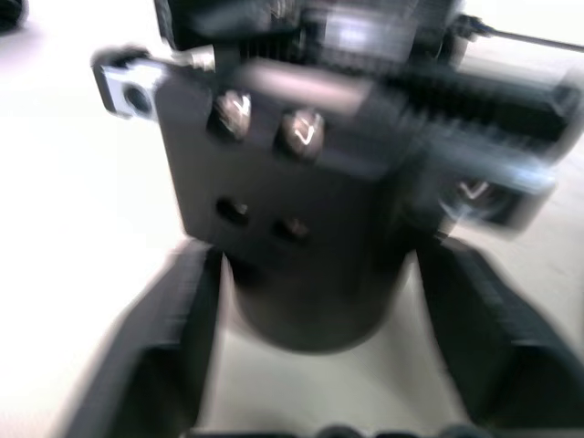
**Depth of the spot at pixel 176,138 from the viewer?**
0.06 meters.

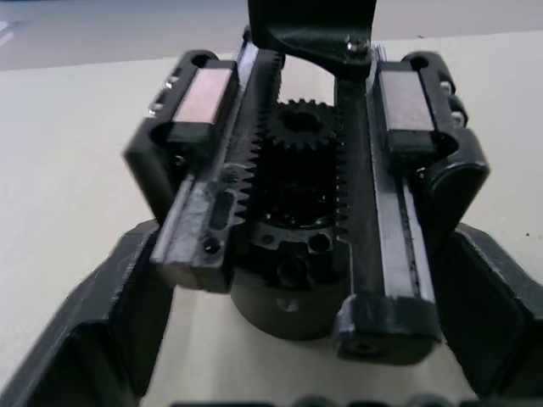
**Depth of the spot at pixel 209,153 from the viewer?**
0.06 meters.

